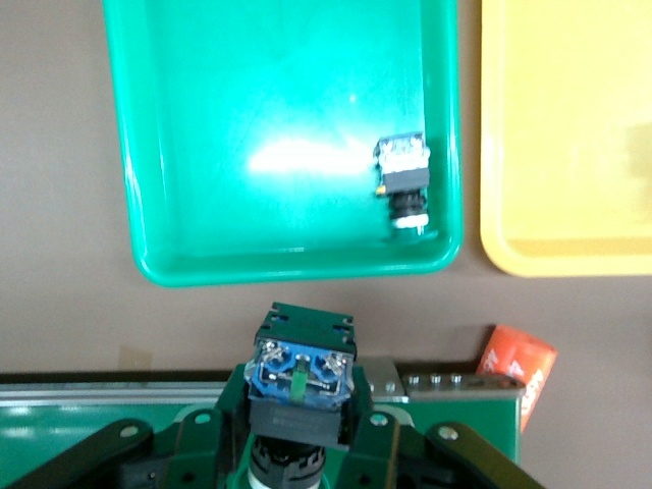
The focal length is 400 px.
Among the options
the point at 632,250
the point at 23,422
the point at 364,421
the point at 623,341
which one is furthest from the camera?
the point at 623,341

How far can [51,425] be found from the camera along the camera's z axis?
27.5 cm

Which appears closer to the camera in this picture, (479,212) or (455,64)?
(455,64)

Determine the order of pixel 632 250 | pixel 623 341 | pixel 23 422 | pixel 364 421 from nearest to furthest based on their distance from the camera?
pixel 364 421 < pixel 23 422 < pixel 632 250 < pixel 623 341

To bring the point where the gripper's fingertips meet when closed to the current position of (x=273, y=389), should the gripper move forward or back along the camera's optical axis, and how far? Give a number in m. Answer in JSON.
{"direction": "back", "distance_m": 0.033}

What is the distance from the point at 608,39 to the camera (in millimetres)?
291

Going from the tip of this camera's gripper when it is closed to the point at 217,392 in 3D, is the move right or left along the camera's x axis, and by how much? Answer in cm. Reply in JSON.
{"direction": "left", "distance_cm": 6.9}

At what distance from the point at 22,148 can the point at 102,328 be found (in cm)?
16.3

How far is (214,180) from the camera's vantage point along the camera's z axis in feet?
1.042

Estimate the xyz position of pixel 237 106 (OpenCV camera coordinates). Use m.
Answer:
(-0.071, -0.110, 0.309)

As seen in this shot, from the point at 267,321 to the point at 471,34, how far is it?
271 millimetres

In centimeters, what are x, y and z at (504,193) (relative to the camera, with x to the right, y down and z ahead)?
(13.8, -4.2, 30.9)

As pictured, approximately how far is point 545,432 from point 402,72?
1.050 ft

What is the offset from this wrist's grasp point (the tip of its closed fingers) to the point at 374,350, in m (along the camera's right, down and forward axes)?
(0.049, 0.028, 0.167)

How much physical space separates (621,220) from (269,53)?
0.306 m

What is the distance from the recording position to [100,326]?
338mm

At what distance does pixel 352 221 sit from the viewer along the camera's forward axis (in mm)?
317

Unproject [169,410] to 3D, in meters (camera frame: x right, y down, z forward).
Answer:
(-0.109, 0.113, 0.269)

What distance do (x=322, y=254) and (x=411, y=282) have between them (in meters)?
0.076

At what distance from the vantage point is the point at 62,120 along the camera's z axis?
0.317 metres

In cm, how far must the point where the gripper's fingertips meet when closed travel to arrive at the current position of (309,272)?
14.3

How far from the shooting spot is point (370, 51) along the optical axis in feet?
0.985

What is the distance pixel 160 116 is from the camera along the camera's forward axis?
1.025 feet

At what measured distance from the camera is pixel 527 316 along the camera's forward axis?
1.055 feet

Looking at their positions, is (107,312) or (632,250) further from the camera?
(107,312)

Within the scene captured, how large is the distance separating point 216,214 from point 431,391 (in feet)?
0.690
